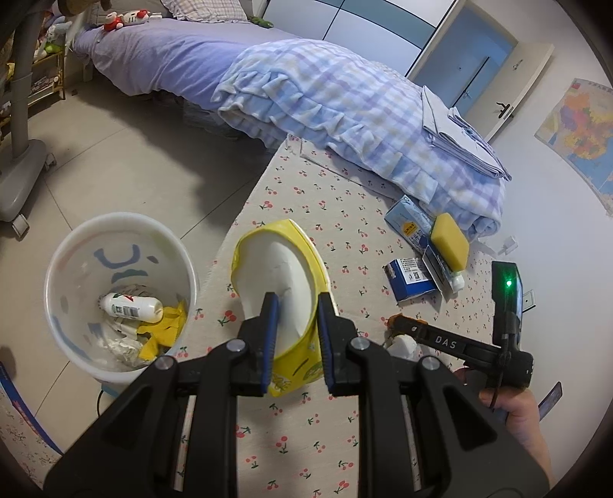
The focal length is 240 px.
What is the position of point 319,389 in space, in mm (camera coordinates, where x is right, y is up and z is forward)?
(22, -145, 199)

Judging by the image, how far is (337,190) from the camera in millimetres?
387

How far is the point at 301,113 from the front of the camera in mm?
410

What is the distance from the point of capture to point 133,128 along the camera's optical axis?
2.307 feet

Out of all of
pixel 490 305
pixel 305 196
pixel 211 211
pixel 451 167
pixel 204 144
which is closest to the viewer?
pixel 305 196

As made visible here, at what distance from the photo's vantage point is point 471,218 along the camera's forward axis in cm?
39.5

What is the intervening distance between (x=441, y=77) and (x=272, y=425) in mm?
4189

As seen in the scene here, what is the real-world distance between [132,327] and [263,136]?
19.93 inches

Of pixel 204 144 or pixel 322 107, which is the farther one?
pixel 204 144

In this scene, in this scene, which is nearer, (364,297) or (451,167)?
(364,297)

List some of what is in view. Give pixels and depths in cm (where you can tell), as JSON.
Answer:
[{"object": "checked quilt", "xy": [345, 107], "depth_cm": 39.2}, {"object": "white bin", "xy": [80, 281]}, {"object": "yellow paper bowl", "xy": [283, 276], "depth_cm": 12.8}]

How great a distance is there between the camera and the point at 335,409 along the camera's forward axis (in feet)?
0.627

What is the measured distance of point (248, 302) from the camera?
0.143 m

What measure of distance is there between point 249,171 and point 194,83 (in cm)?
37.1

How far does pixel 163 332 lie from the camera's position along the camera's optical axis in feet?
0.818

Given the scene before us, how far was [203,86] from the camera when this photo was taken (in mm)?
508

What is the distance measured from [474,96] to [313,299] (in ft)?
13.923

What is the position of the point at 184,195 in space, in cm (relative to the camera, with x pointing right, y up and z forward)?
(-33.6, 13.8, 63.8)
